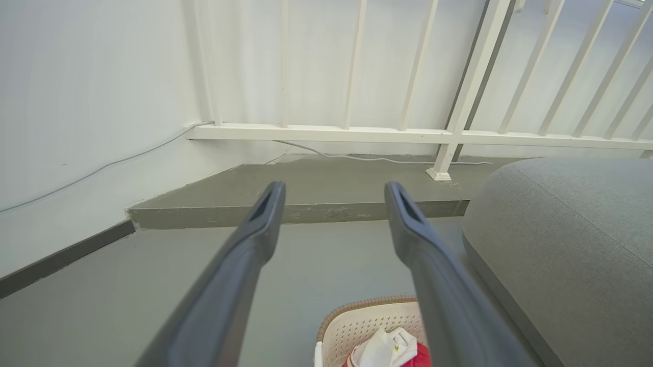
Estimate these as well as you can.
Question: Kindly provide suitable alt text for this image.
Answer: A gripper reaches over a basket on a grey floor near a white railing.

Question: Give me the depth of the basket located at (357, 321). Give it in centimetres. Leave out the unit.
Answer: 41.3

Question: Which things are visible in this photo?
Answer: Visible are a white railing, pale walls, a thin cable, a grey floor with a raised ledge, a grey upholstered piece, a basket with red and white contents, and two gripper fingers.

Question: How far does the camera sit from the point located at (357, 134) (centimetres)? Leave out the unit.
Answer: 77.7

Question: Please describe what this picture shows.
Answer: The picture shows two grey gripper fingers extended over a grey floor, with a light-coloured basket holding red and white items below, a grey upholstered piece to the right, and a white railing against pale walls behind a raised ledge.

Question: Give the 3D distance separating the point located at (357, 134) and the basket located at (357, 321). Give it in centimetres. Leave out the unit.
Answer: 52.5

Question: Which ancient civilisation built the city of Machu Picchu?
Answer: The Inca civilisation

